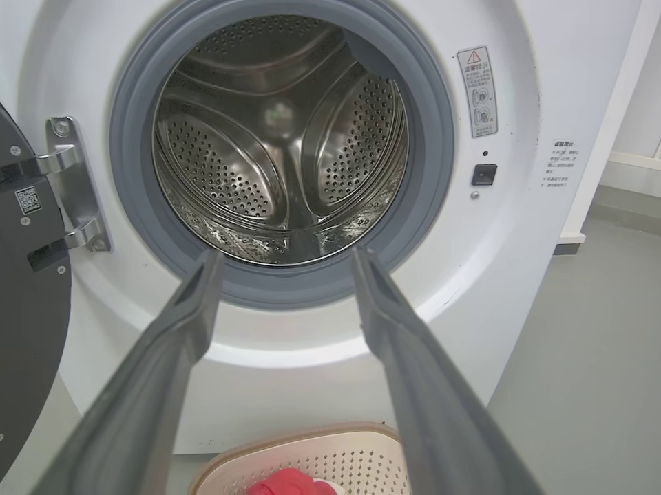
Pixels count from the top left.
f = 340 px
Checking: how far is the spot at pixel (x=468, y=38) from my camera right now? 29.8 cm
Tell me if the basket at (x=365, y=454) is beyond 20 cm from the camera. Yes
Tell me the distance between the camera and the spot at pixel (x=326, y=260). 47.7 cm
